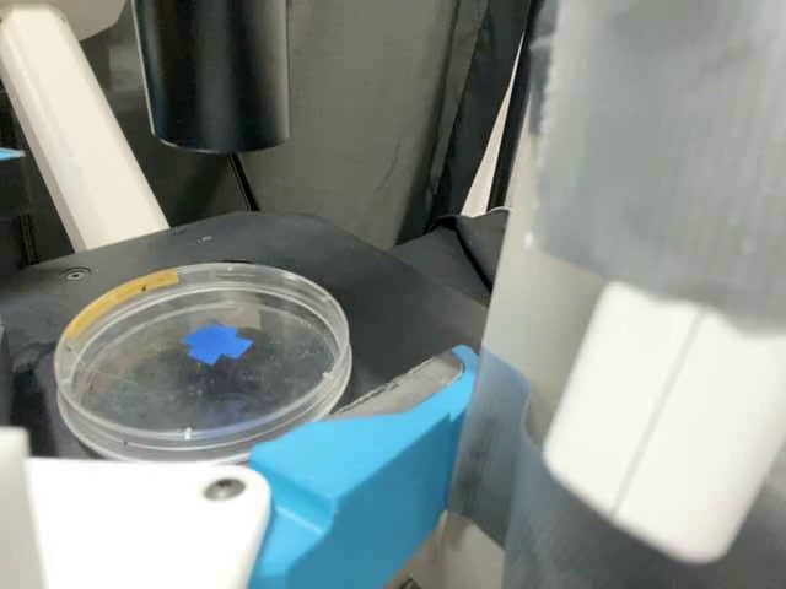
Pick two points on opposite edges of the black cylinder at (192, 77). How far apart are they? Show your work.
Actual size ≈ 4.4 cm
Endpoints: (142, 78), (287, 76)
Size in the image = sqrt((287 - 142)^2 + (78 - 76)^2) = 145 px
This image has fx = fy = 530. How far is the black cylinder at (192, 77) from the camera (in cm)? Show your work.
Depth = focal length * actual size / size in the image = 530 * 4.4 / 145 = 16.1 cm
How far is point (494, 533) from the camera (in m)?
0.124
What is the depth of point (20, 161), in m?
0.217
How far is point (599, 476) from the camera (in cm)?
5.7
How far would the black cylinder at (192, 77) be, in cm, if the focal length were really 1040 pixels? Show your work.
Depth = focal length * actual size / size in the image = 1040 * 4.4 / 145 = 31.6 cm
